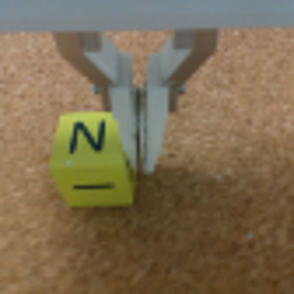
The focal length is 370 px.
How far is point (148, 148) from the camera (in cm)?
16.8
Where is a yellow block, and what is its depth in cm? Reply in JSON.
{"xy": [89, 166], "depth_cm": 15.6}
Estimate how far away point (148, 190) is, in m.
0.194
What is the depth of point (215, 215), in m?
0.183
